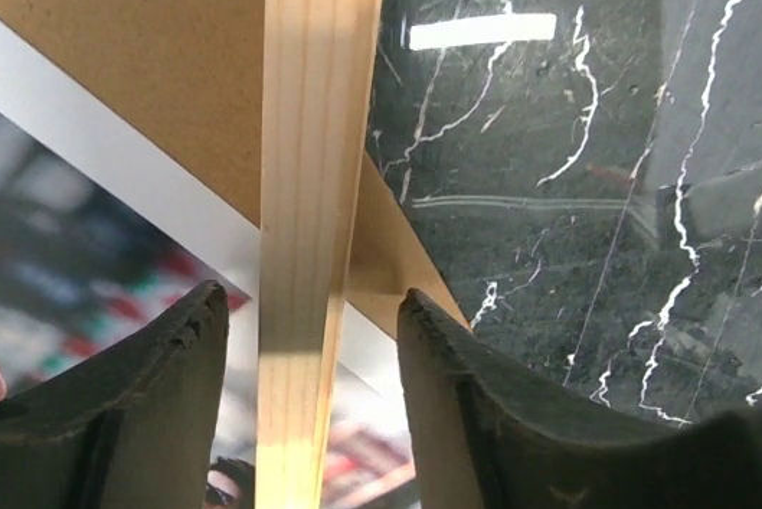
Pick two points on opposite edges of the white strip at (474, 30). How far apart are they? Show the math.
True size: about 2.9 cm
Edge pixels: (408, 36), (555, 24)
Size in pixels = sqrt((555 - 408)^2 + (36 - 24)^2) = 147 px
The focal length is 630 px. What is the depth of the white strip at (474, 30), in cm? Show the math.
Distance from the camera = focal length * true size / size in pixels = 630 * 2.9 / 147 = 12.4 cm
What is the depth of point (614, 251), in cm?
15.4
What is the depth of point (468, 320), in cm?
16.8
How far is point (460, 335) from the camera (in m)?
0.11
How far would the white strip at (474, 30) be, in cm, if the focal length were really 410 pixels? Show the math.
Distance from the camera = focal length * true size / size in pixels = 410 * 2.9 / 147 = 8.1 cm
